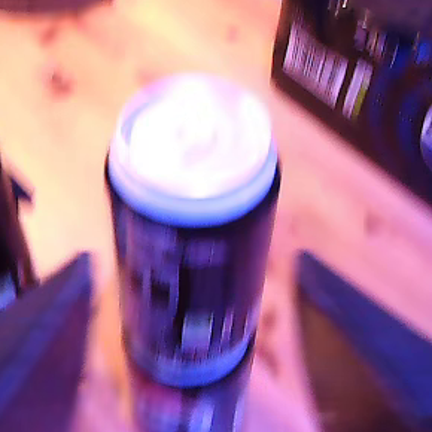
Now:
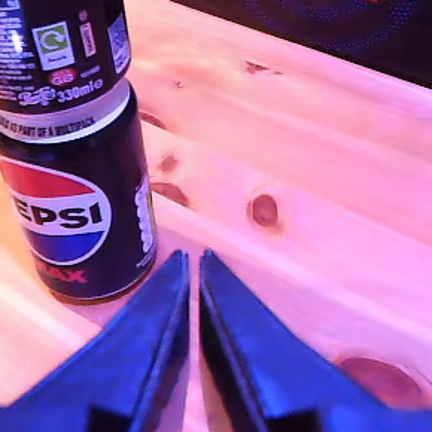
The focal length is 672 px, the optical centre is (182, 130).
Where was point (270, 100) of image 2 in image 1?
[379, 273]
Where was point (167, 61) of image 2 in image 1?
[289, 196]
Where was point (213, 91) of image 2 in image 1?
[327, 246]
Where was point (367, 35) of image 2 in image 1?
out of view
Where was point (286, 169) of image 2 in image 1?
hidden
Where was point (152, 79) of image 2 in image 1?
hidden
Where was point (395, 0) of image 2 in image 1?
out of view
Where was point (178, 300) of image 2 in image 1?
on the gripper
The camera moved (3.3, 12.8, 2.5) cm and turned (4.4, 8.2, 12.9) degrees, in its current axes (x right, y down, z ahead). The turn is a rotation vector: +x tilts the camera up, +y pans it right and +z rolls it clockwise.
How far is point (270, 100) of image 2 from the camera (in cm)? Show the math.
Match in image 1: (379, 273)
Lens distortion: small
Corrected for the turn = (379, 273) rotated by (-4.4, -8.2, -12.9) degrees = (313, 285)
Disparity in y = 285 - 100 = 185 px
Pixels from centre = 285 - 130 = 155 px
Depth = (focal length × move down - pixels from centre × move ahead) / disparity = (672 × 12.8 - 155 × 2.5) / 185 = (8601.6 - 387.5) / 185 = 8214.1 / 185 = 44.4 cm
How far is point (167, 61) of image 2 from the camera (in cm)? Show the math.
Match in image 1: (289, 196)
Lens distortion: small
Corrected for the turn = (289, 196) rotated by (-4.4, -8.2, -12.9) degrees = (211, 232)
Disparity in y = 232 - 61 = 171 px
Pixels from centre = 232 - 130 = 102 px
Depth = (focal length × move down - pixels from centre × move ahead) / disparity = (672 × 12.8 - 102 × 2.5) / 171 = (8601.6 - 255) / 171 = 8346.6 / 171 = 48.8 cm
